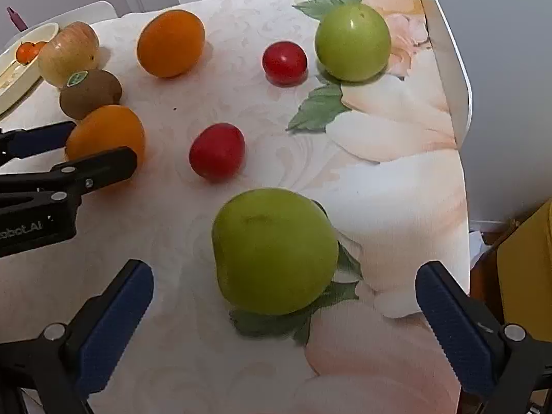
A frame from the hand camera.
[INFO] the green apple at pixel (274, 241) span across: 46 mm
